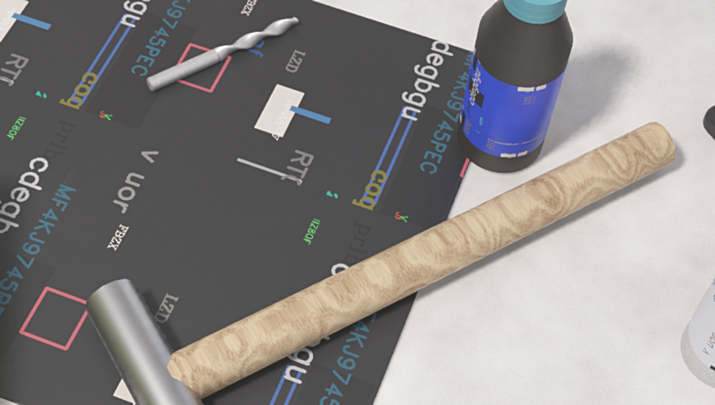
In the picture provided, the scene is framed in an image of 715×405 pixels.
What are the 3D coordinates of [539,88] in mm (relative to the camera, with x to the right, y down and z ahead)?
(89, -56, 628)

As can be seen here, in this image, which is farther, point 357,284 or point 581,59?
point 581,59

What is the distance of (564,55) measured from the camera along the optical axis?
0.619 meters

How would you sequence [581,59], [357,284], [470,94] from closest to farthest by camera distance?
[357,284], [470,94], [581,59]

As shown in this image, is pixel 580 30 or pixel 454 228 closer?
pixel 454 228

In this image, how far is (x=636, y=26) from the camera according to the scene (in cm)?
75.3

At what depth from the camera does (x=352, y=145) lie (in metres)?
0.692

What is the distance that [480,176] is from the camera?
0.688m

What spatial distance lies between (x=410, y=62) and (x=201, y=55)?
117mm

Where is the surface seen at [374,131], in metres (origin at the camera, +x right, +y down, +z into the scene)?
(0.009, -0.039, 0.698)

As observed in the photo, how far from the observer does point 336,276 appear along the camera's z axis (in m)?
0.621

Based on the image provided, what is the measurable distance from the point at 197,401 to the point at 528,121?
0.217 metres

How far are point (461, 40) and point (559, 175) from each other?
0.402 ft

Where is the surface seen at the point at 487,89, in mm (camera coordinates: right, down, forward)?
(65, -56, 638)

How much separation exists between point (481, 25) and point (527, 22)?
0.104 feet

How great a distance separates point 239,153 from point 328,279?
10.3 cm

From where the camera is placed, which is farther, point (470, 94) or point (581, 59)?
point (581, 59)

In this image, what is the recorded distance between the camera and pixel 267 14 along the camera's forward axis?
2.425 feet

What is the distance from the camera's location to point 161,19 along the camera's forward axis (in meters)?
0.733

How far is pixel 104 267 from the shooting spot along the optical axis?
64.2 cm

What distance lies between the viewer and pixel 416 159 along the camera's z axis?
2.261ft

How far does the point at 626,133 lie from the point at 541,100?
69 millimetres

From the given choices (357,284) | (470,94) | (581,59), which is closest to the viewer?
(357,284)
